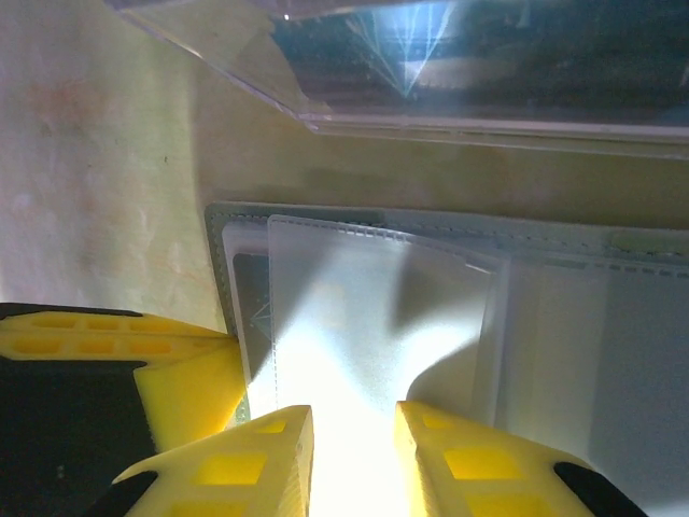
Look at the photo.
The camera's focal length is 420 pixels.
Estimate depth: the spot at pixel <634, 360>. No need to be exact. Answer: 3 inches
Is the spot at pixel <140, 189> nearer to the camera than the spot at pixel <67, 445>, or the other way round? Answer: the spot at pixel <67, 445>
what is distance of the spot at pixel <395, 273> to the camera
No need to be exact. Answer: 3 inches
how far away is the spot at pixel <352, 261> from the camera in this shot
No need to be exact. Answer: 4 inches
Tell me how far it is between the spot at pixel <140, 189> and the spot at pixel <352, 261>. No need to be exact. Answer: 4 inches
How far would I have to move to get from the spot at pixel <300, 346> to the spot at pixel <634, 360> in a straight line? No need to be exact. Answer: 3 inches
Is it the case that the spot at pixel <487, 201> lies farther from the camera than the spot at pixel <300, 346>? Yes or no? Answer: no
